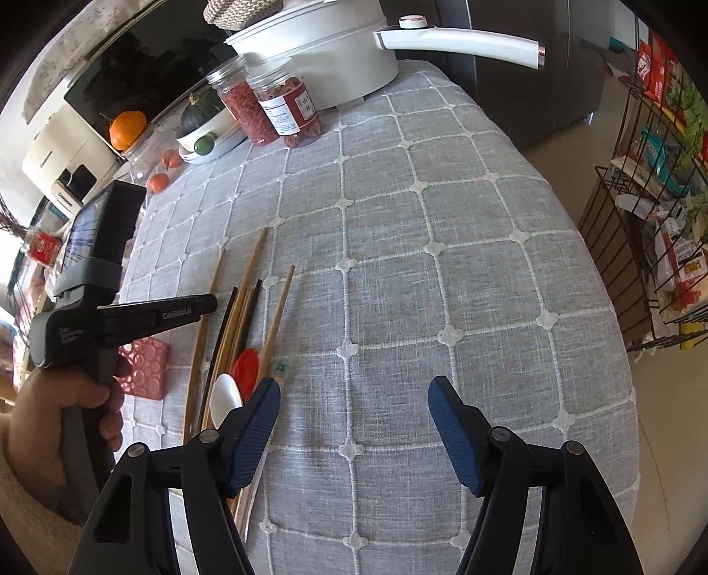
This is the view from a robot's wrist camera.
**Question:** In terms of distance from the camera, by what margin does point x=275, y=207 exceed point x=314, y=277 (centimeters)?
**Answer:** 4.7 centimeters

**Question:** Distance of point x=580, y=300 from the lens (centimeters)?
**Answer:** 14.8 centimeters

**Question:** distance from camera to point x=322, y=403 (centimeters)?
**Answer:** 18.4 centimeters

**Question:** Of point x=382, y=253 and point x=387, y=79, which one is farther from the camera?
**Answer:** Point x=387, y=79

